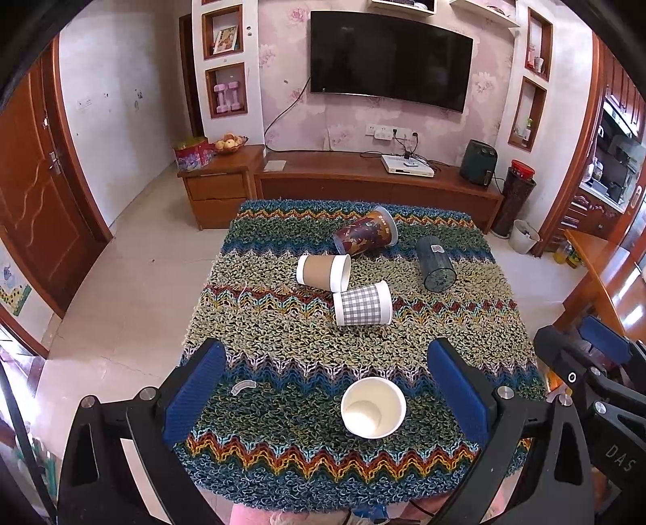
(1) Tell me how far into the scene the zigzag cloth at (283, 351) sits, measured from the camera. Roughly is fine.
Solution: roughly 15 in
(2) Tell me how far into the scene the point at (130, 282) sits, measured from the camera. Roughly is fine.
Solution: roughly 51 in
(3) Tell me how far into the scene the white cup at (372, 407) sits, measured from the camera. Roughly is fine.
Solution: roughly 12 in
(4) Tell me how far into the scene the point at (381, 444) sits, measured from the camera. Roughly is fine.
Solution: roughly 11 in
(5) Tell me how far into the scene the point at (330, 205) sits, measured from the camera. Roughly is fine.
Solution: roughly 25 in
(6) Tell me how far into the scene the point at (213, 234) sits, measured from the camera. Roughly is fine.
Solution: roughly 62 in
